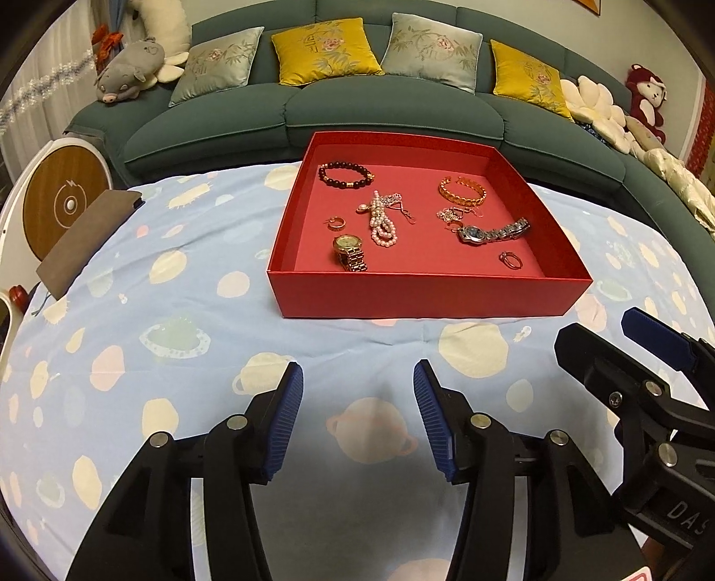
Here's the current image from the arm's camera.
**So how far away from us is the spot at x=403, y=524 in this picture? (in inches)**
About 5in.

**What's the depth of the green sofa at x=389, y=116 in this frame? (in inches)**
About 27in.

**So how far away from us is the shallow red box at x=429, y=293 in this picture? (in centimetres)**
About 17cm.

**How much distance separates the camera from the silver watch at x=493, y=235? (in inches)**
About 10in.

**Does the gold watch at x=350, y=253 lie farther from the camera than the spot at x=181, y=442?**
Yes.

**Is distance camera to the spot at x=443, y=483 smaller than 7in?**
Yes.

